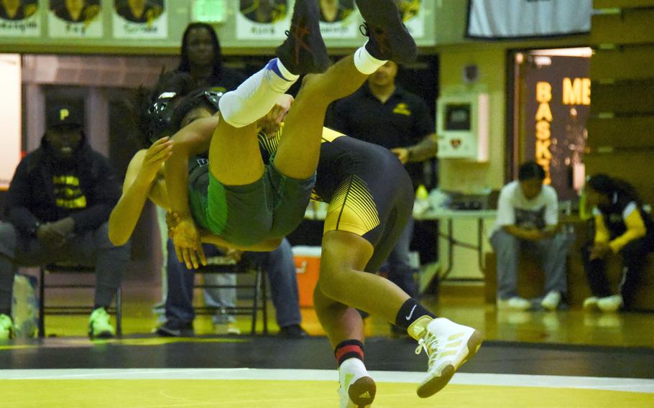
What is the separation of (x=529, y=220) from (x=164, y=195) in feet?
30.6

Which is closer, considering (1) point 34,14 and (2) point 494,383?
(2) point 494,383

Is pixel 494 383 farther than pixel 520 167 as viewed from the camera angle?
No

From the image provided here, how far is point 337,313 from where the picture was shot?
5689 millimetres

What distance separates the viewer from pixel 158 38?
55.5 ft

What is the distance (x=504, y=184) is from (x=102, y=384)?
11.4m

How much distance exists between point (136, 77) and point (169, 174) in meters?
14.7

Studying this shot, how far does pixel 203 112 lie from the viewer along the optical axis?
5761 millimetres

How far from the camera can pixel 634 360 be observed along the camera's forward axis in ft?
27.3

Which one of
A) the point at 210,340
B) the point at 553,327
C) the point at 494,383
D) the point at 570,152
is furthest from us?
the point at 570,152

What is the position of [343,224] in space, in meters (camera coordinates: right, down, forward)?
(0.04, 0.05, 5.19)

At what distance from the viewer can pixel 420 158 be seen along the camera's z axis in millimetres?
10249

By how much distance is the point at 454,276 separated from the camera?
18.1m

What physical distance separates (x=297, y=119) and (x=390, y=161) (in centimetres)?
48

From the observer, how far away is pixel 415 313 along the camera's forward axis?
5.01 metres

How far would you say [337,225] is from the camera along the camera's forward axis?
205 inches

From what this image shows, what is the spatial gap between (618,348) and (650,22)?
21.4 ft

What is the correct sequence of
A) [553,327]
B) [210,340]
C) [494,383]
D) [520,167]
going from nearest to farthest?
[494,383]
[210,340]
[553,327]
[520,167]

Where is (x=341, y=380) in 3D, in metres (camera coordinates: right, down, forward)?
(0.04, 0.46, 5.44)

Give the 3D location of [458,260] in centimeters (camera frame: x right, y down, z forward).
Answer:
(113, 48, 1807)

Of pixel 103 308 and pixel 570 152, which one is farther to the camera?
pixel 570 152

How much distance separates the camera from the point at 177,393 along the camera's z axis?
20.0 ft

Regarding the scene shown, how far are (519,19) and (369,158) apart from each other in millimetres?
11315
